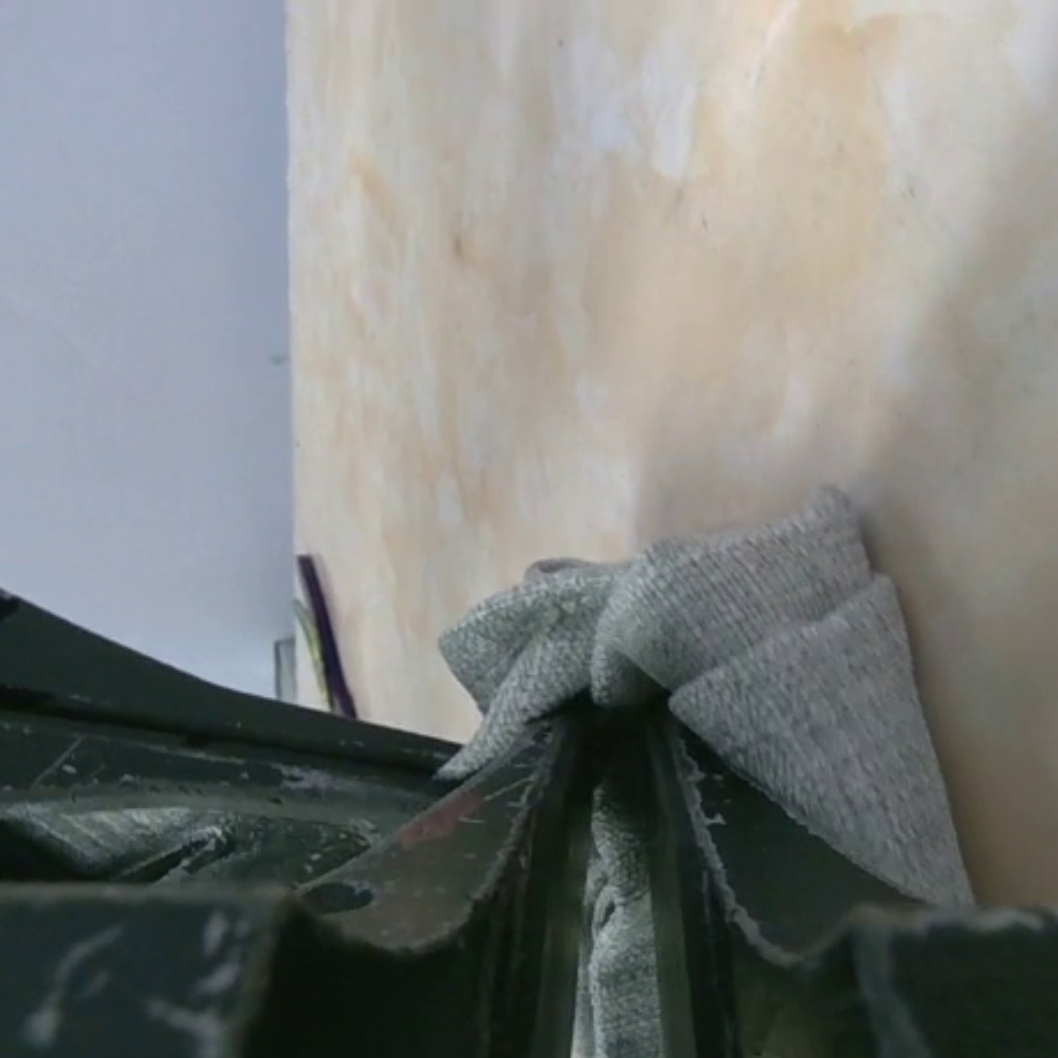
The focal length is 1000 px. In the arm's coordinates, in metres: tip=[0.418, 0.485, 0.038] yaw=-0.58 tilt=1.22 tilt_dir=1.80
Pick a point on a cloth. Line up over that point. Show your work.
Cloth: at (747, 624)
Where the gripper would land: (616, 698)
Offset right in the picture ≈ 0.040 m
Offset up in the picture ≈ 0.020 m
Picture right, in the arm's axes = (cos(yaw), sin(yaw)) = (cos(-0.58), sin(-0.58)) = (0.836, -0.548)
Picture up, in the arm's axes = (-sin(yaw), cos(yaw)) = (0.548, 0.836)
Move = offset right · picture right + offset up · picture up = 0.040 · (0.836, -0.548) + 0.020 · (0.548, 0.836) = (0.044, -0.005) m
Target = tip + move = (0.418, 0.485) + (0.044, -0.005) = (0.462, 0.480) m
Distance to move = √(0.044² + (-0.005)²) = 0.044 m
Lined up to begin with (within 0.02 m)? 0.044 ≥ 0.02, so no
